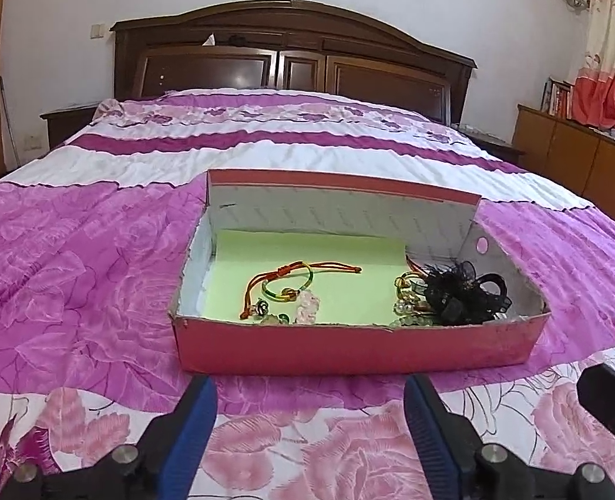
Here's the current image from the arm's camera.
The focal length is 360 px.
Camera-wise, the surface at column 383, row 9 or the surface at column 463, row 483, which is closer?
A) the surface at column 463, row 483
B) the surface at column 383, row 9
A)
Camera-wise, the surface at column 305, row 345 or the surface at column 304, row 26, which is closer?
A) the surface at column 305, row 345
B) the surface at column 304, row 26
A)
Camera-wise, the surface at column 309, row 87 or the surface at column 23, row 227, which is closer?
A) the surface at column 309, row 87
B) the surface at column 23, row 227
B)
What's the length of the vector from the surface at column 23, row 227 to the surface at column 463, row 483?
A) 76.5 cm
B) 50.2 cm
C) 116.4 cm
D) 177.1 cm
B)
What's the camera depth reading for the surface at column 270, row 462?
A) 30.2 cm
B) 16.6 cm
B)
